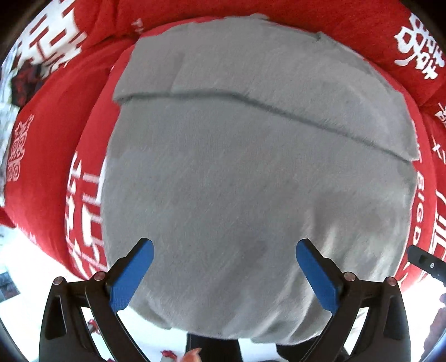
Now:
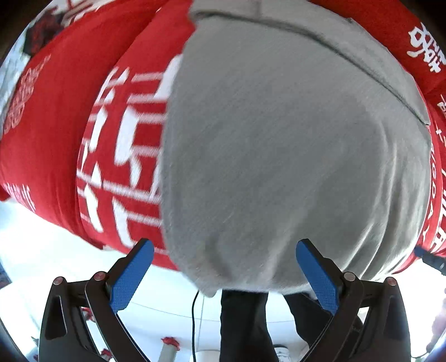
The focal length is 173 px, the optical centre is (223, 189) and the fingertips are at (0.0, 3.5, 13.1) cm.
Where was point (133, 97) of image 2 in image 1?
[85, 197]
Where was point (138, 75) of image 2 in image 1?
[86, 174]
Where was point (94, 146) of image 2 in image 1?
[72, 226]
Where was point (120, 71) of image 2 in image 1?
[77, 162]
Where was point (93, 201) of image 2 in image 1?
[79, 261]
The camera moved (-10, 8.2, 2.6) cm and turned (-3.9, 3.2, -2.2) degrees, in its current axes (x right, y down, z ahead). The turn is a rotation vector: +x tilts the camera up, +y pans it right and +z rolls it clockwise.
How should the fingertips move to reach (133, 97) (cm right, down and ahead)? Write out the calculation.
In image 1: (85, 197)
Lens distortion: too large to triangulate
Depth ≈ 13.6 cm
Right of the camera ≈ -8.8 cm
Down from the camera ≈ -9.1 cm
From the fingertips = (right, down, depth) - fingertips = (-8.8, -9.1, 13.6) - (0.0, 3.5, 13.1) = (-8.8, -12.6, 0.5) cm
If I closed now, would that point be between the fingertips? no
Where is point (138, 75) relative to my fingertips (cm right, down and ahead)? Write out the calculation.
In image 1: (86, 174)
Lens distortion: too large to triangulate
Depth ≈ 13.7 cm
Right of the camera ≈ -9.0 cm
Down from the camera ≈ -12.2 cm
From the fingertips = (right, down, depth) - fingertips = (-9.0, -12.2, 13.7) - (0.0, 3.5, 13.1) = (-9.0, -15.7, 0.6) cm
If I closed now, would that point be between the fingertips? no
